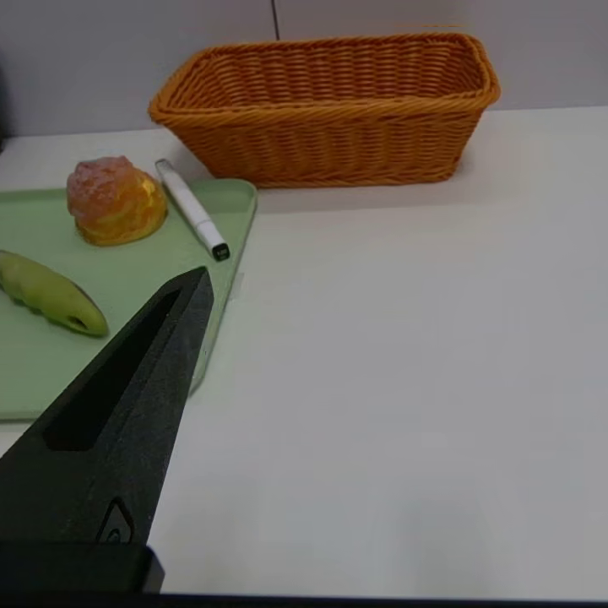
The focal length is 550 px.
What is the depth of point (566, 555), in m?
0.245
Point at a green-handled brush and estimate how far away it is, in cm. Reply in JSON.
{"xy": [29, 287], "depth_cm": 37.1}
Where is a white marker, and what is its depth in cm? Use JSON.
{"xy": [192, 209], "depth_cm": 44.7}
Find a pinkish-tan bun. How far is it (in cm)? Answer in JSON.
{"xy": [116, 200], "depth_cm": 42.8}
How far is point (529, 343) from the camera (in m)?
0.343
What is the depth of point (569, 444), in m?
0.287
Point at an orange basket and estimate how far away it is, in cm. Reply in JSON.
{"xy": [333, 105], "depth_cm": 42.7}
